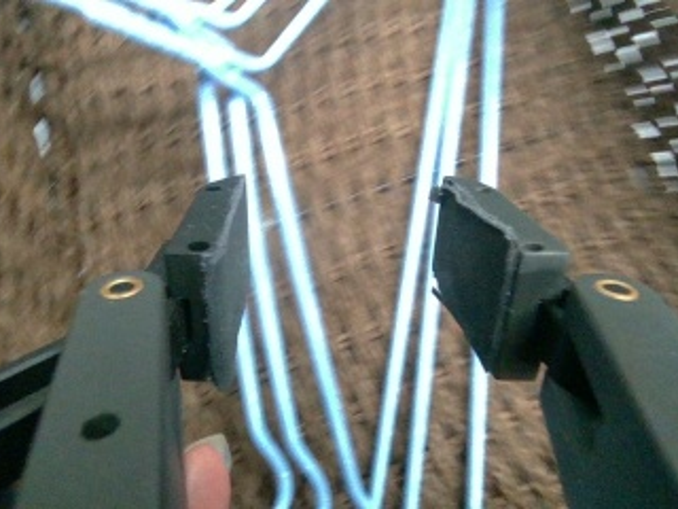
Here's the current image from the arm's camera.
Operator: please estimate depth for the basket floor @ (24, 160)
I need it in inches.
Robot: About 5.8 inches from the camera.
Operator: Does the gap between the lens and the point at (530, 452) exceed 15 inches?
Robot: no
Operator: What's the z-distance of the point at (452, 37) from the camera (inches)?
Robot: I'd estimate 8.6 inches.
